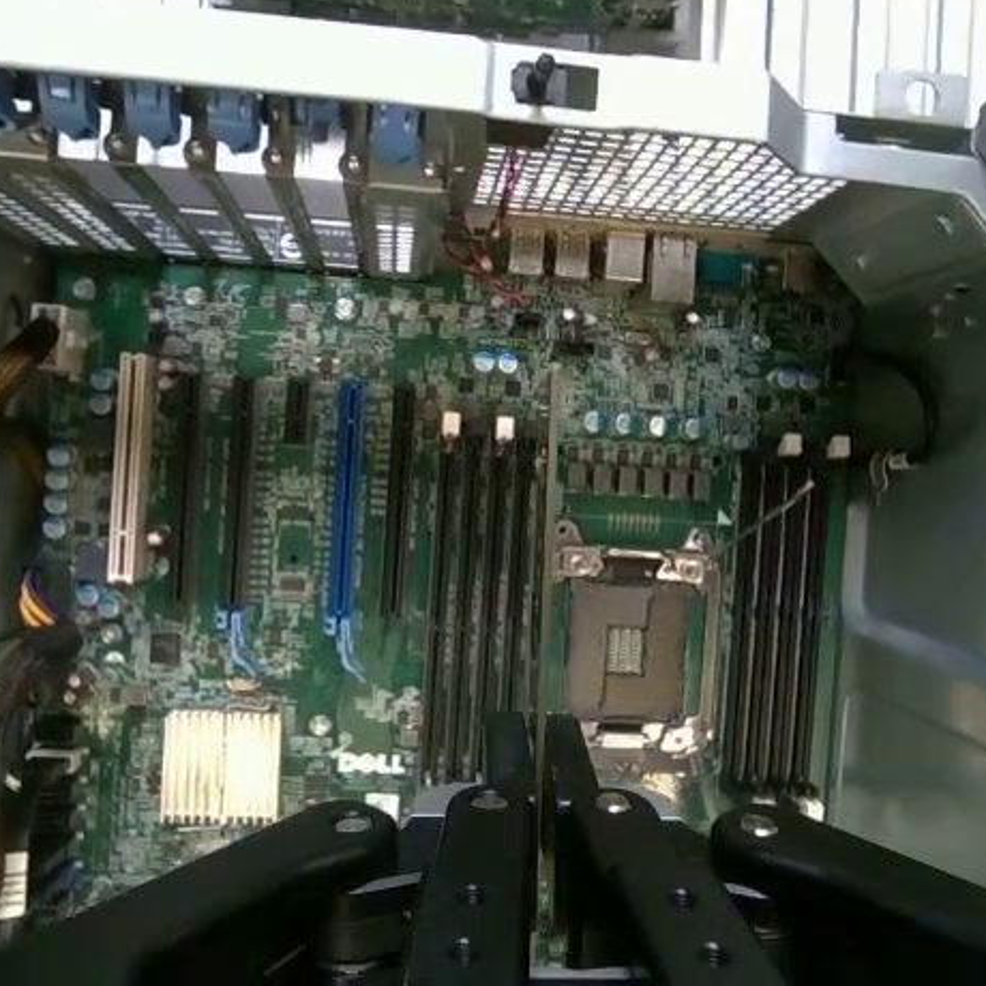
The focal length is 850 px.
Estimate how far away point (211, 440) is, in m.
0.33
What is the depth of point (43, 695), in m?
0.31
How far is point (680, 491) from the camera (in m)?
0.34
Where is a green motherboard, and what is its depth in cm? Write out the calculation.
Position in the image: (376, 461)
Edges: (72, 585), (736, 570)
Apparent size = √((736 − 72)² + (585 − 570)²) = 664 px
True size ≈ 26.5 cm
Depth = focal length × true size ÷ apparent size = 850 × 26.5 ÷ 664 = 33.9 cm
